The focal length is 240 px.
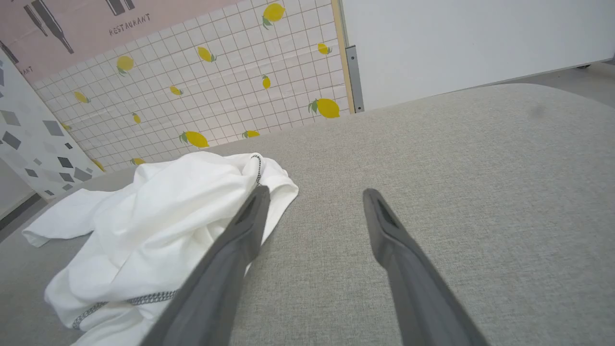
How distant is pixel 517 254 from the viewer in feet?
0.551

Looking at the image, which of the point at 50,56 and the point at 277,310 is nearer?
the point at 277,310

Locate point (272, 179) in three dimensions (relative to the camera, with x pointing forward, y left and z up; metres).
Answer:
(0.251, 0.038, -0.007)

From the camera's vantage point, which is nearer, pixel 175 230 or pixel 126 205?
pixel 175 230

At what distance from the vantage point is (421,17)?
0.910 m

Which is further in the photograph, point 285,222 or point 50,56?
point 50,56

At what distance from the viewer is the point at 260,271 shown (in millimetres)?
206

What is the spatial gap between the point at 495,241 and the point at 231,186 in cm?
22.0

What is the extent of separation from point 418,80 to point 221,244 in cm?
117.8

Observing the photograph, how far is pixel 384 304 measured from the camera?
0.164 meters

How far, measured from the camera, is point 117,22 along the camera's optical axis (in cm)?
78.6

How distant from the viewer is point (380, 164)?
281mm

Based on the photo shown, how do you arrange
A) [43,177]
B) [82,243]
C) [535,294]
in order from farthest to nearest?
[43,177] > [82,243] > [535,294]

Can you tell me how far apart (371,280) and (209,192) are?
151mm

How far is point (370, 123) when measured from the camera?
38.6cm

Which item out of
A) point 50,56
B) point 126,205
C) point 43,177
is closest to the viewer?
point 126,205

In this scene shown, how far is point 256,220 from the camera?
0.292 feet

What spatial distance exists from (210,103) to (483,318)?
1009mm

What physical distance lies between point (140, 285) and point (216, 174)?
10.5cm

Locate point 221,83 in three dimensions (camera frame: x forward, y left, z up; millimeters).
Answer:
(896, 331, 337)

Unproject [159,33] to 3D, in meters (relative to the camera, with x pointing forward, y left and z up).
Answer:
(0.803, 0.519, 0.483)

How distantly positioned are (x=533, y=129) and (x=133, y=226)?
1.405 ft

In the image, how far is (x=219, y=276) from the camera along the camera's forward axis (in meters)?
0.067
